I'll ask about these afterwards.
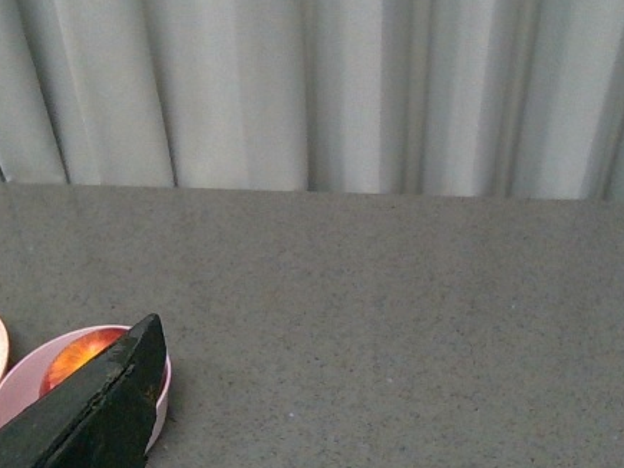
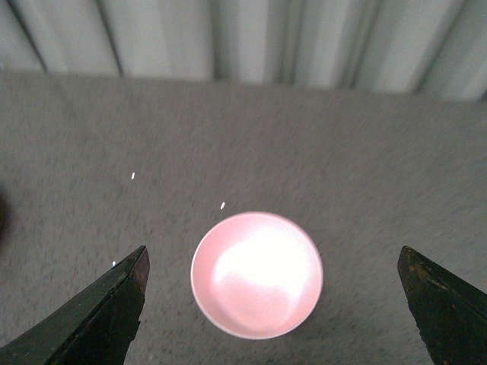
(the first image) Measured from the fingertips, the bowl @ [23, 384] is 40.8 cm away.
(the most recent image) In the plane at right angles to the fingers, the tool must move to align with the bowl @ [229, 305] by 2.2 cm left and 17.9 cm down.
